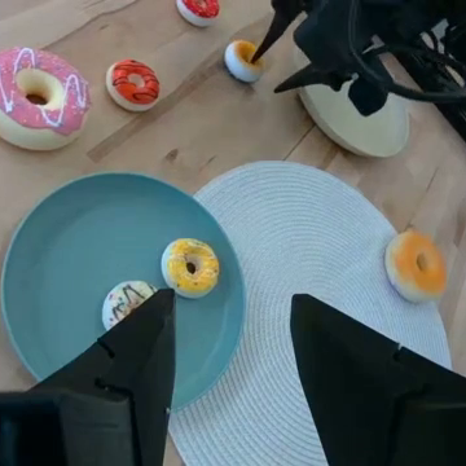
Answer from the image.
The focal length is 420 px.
my fingertips and the teal plate at pixel (64, 253): how far apart?
=> 0.230 m
